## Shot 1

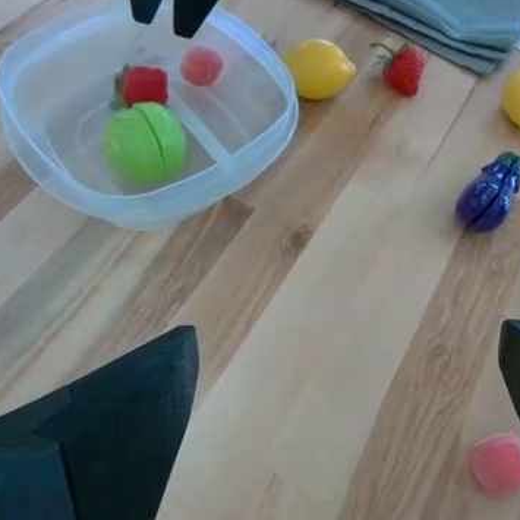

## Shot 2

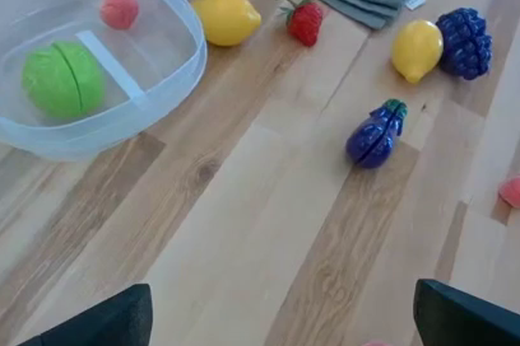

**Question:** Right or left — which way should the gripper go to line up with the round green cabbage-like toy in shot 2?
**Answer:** left

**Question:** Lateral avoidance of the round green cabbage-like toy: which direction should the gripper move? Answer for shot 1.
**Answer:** right

